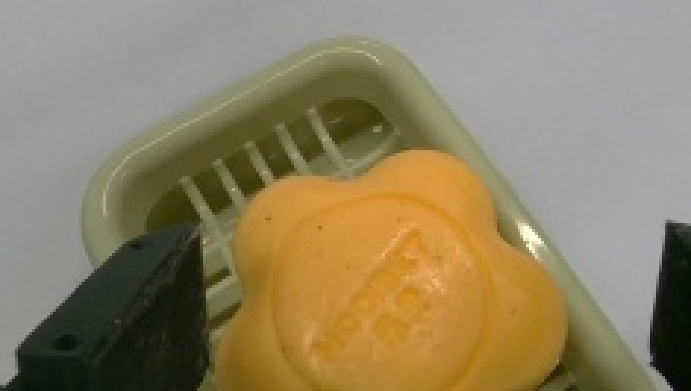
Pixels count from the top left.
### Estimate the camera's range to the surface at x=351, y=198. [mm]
About 117 mm

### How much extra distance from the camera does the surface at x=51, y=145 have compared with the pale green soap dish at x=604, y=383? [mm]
About 62 mm

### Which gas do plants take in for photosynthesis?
Carbon dioxide.

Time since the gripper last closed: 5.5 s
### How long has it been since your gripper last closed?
5.5 s

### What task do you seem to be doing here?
Picking up or placing the soap.

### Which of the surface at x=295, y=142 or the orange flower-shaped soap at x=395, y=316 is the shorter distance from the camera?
The orange flower-shaped soap at x=395, y=316

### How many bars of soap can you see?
One.

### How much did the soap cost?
I can't tell from the photo.

